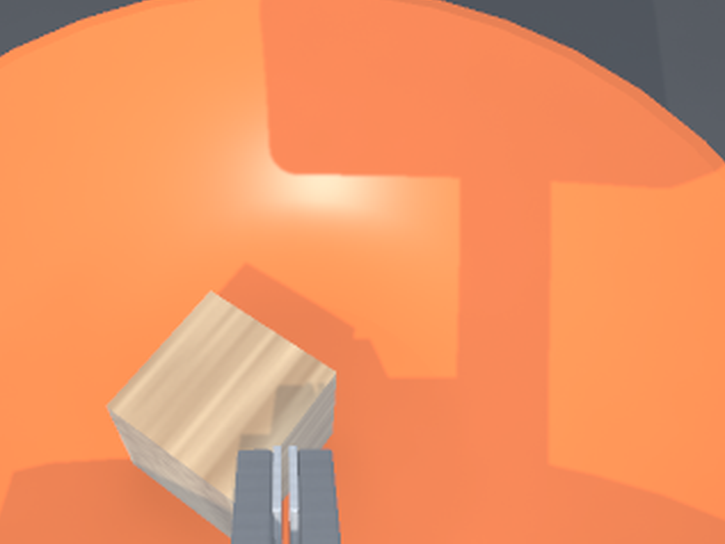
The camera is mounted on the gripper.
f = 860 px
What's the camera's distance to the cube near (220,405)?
The camera is separated from the cube near (220,405) by 15.5 cm.
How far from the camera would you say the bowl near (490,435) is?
The bowl near (490,435) appears at a camera distance of 18.6 cm.
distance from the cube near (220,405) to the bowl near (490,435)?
The segment joining the cube near (220,405) and the bowl near (490,435) has a length of 6.2 cm.
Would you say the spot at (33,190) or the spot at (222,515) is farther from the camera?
Of the spot at (33,190) and the spot at (222,515), the one farther from the camera is the spot at (33,190).
